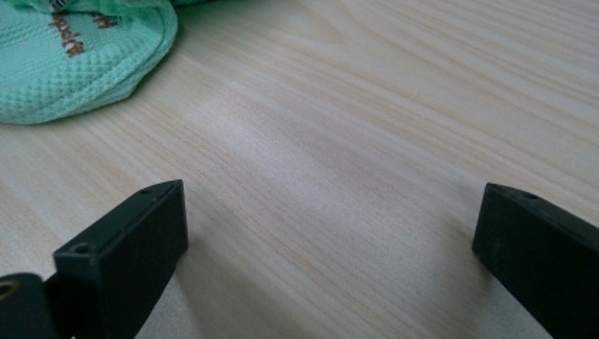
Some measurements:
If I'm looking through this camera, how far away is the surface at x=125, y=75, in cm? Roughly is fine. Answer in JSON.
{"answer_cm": 12}
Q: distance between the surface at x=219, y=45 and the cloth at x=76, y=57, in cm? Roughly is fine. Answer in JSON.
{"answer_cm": 6}
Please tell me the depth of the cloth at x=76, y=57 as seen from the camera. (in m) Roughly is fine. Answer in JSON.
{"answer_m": 0.13}
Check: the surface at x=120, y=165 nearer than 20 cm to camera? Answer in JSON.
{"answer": true}
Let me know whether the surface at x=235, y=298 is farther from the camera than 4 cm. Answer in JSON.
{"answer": true}
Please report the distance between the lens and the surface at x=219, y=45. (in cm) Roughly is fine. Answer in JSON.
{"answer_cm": 14}
